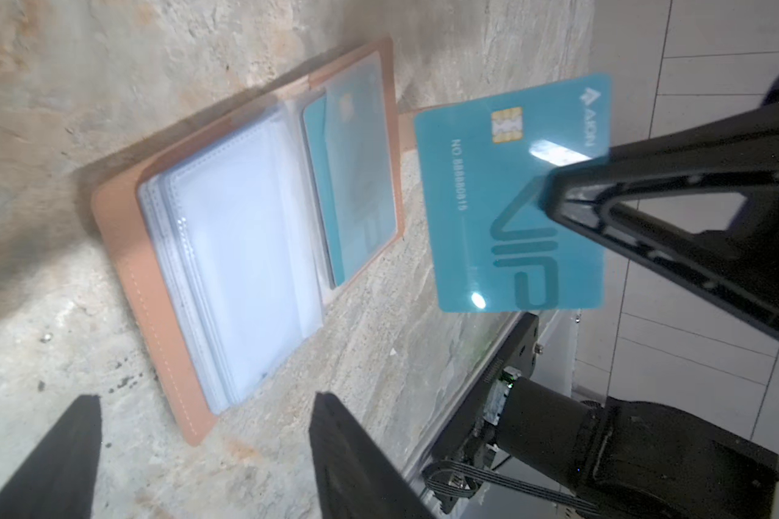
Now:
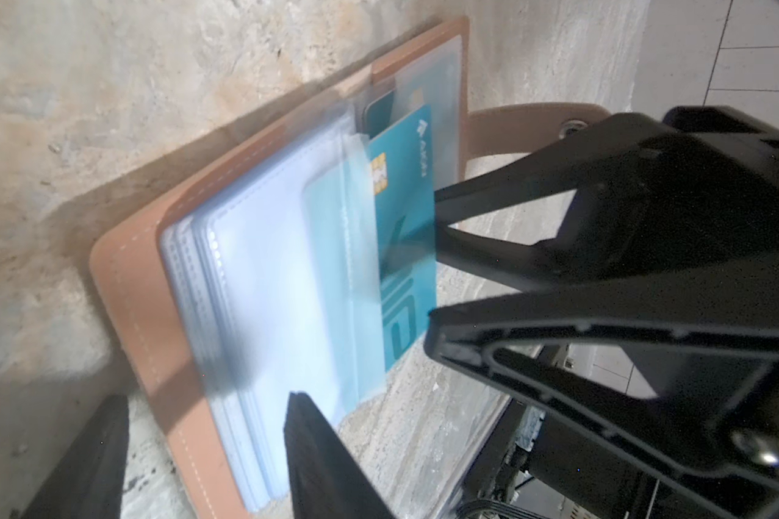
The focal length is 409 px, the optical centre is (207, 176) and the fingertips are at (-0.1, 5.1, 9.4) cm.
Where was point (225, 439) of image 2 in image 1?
[190, 347]
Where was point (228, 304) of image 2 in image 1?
[187, 238]
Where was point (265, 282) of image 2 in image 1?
[218, 225]
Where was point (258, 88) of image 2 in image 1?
[212, 92]
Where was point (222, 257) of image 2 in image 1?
[182, 206]
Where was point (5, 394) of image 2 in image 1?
[37, 296]
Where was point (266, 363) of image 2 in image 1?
[221, 286]
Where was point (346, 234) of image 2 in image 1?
[281, 196]
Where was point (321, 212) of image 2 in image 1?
[262, 180]
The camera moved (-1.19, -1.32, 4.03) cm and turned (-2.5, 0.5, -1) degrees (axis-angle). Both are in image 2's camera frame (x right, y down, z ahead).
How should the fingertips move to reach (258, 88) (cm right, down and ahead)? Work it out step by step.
Match in image 1: (212, 92)
Lens distortion: small
With the camera's turn undone = (212, 92) rotated by (2.5, -0.5, 1) degrees = (210, 73)
Shift in x = 210 - 258 = -48 px
Pixels from centre = 210 - 207 = 3 px
Depth = (focal length × move right - pixels from centre × move ahead) / shift = (409 × (-1.19) - 3 × 4.03) / (-48) = (-486.71 - 12.09) / (-48) = -498.8 / (-48) = 10.4 cm
Right of the camera = (x - centre x) × depth / focal length = (258 - 207) × 10.4 / 409 = 1.3 cm
Down from the camera = (y - centre y) × depth / focal length = (88 - 176) × 10.4 / 409 = -2.2 cm
Offset = (right, down, depth) - fingertips = (1.3, -2.2, 10.4) - (-0.1, 5.1, 9.4) = (1.4, -7.3, 1.0) cm
If I closed now, would that point be between the fingertips? no
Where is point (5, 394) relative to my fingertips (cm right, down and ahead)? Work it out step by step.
Match in image 1: (37, 296)
Lens distortion: small
With the camera's turn undone = (37, 296) rotated by (2.5, -0.5, 1) degrees = (33, 274)
Shift in y = 274 - 394 = -120 px
Pixels from centre = 274 - 176 = 98 px
Depth = (focal length × move down - pixels from centre × move ahead) / shift = (409 × (-1.32) - 98 × 4.03) / (-120) = (-539.88 - 394.94) / (-120) = -934.82 / (-120) = 7.8 cm
Right of the camera ≈ -3.8 cm
Down from the camera ≈ 3.9 cm
Offset = (right, down, depth) - fingertips = (-3.8, 3.9, 7.8) - (-0.1, 5.1, 9.4) = (-3.7, -1.2, -1.6) cm
If I closed now, would that point be between the fingertips? maybe
